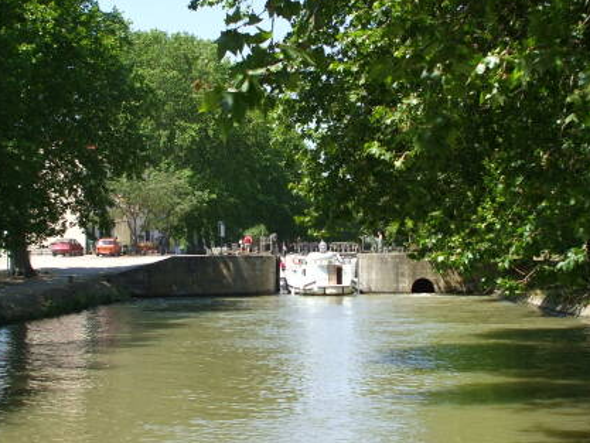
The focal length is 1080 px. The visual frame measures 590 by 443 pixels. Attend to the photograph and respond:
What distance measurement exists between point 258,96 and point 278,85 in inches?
13.6

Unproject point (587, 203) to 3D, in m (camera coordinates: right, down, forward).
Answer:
(3.62, -0.23, 13.45)

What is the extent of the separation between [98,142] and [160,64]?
35.1 metres

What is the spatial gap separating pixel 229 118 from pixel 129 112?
1622 inches

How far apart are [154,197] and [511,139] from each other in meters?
59.6

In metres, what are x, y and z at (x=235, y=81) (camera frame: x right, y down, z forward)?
(-0.33, -0.77, 5.91)

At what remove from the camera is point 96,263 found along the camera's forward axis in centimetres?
6190

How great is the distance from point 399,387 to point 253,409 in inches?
135

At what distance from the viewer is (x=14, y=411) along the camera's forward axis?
665 inches

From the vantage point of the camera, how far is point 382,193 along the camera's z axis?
68.9 feet

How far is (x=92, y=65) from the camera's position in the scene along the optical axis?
40.3 metres

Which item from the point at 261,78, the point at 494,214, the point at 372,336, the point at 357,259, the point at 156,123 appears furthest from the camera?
the point at 156,123

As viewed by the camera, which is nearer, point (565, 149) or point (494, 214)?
point (565, 149)

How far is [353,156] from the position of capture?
2086 cm

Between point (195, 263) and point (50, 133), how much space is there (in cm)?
1518

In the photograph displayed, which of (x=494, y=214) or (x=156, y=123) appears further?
(x=156, y=123)

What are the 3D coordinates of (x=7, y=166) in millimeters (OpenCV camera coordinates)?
(-8909, -1712, 33433)

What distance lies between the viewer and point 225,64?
74194 mm

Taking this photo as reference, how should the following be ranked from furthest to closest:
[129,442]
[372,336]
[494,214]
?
[372,336] → [494,214] → [129,442]

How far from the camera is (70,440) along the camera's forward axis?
14.5 m

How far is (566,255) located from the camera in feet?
58.0

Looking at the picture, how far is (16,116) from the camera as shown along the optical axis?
34621 mm

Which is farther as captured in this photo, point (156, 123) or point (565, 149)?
point (156, 123)
